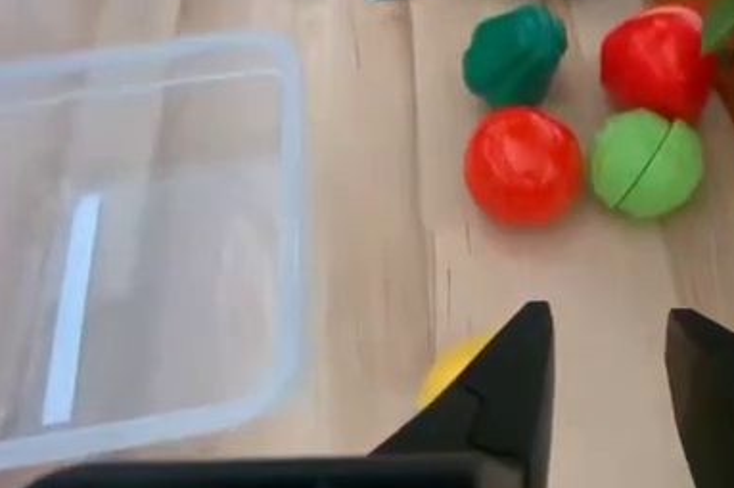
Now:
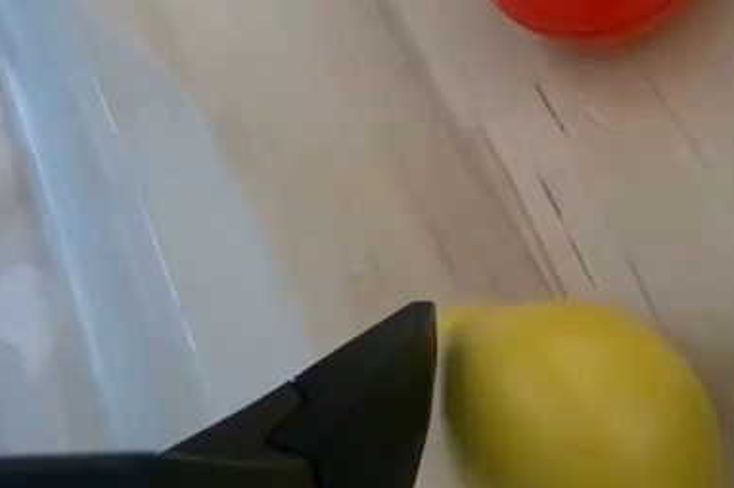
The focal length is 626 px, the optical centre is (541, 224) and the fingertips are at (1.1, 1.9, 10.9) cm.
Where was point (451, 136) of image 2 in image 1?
[416, 230]
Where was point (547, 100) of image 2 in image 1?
[468, 235]
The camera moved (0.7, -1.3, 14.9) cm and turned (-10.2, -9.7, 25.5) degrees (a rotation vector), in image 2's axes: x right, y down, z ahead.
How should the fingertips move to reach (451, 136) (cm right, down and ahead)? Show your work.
Same point in image 1: (416, 230)
Lens distortion: small
With the camera's turn undone = (416, 230) rotated by (10.2, 9.7, -25.5) degrees = (510, 152)
Parallax in x = 510 − 451 = 59 px
Pixels from centre = 510 − 541 = -31 px
Depth = (focal length × move right − pixels from centre × move ahead) / parallax = (626 × 0.7 − (-31) × 14.9) / 59 = (438.2 − (-461.9)) / 59 = 900.1 / 59 = 15.3 cm
Right of the camera = (x − centre x) × depth / focal length = (451 − 541) × 15.3 / 626 = -2.2 cm
Down from the camera = (y − centre y) × depth / focal length = (136 − 224) × 15.3 / 626 = -2.2 cm
Offset = (right, down, depth) − fingertips = (-2.2, -2.2, 15.3) − (1.1, 1.9, 10.9) = (-3.3, -4.1, 4.4) cm
Between the fingers? no
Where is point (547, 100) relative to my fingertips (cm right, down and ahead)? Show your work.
Same point in image 1: (468, 235)
Lens distortion: small, but the point shifts too little to triangulate reliably
Depth ≈ 14.6 cm
Right of the camera = (x − centre x) × depth / focal length = (547 − 541) × 14.6 / 626 = 0.1 cm
Down from the camera = (y − centre y) × depth / focal length = (100 − 224) × 14.6 / 626 = -2.9 cm
Offset = (right, down, depth) − fingertips = (0.1, -2.9, 14.6) − (1.1, 1.9, 10.9) = (-1.0, -4.8, 3.7) cm
Between the fingers? no
